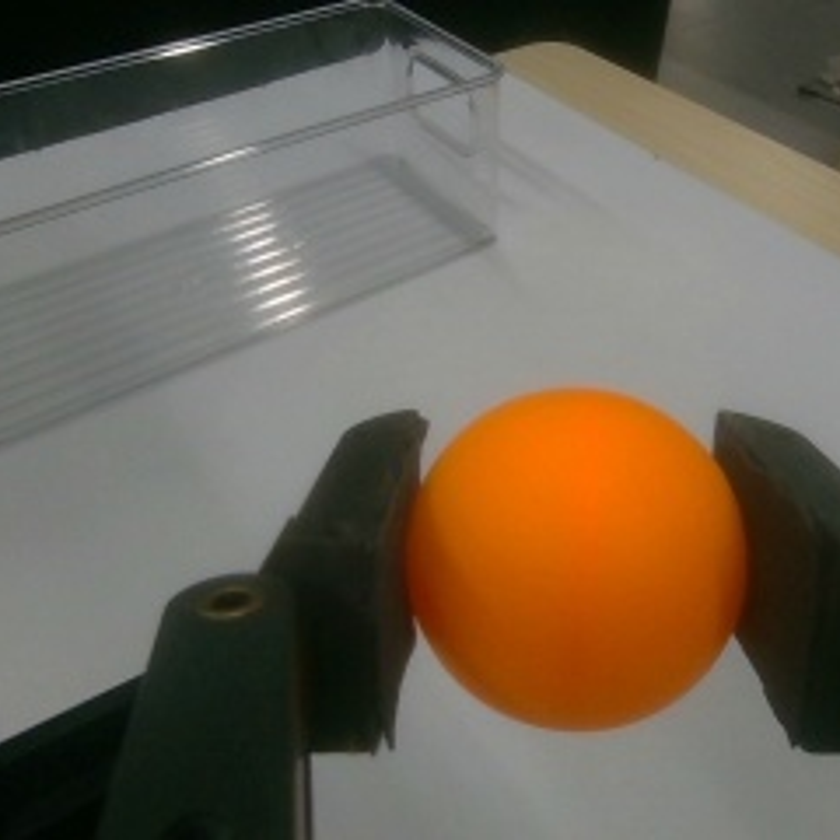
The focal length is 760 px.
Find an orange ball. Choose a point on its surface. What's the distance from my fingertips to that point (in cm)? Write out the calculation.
Where the fingertips would meet: at (559, 464), depth ≈ 11.2 cm
Orange ball: at (575, 526), depth ≈ 7.6 cm
Forward = object depth - fingertip depth = 7.6 - 11.2 = -3.6 cm
Right of the fingertips ≈ -0.1 cm
Down from the fingertips ≈ 0.4 cm
Straight-line distance = sqrt(forward^2 + right^2 + down^2) = sqrt((-3.6)^2 + (-0.1)^2 + 0.4^2) = 3.6 cm
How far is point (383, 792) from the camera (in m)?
0.180
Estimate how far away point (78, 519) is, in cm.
23.2
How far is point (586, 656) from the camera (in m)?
0.075
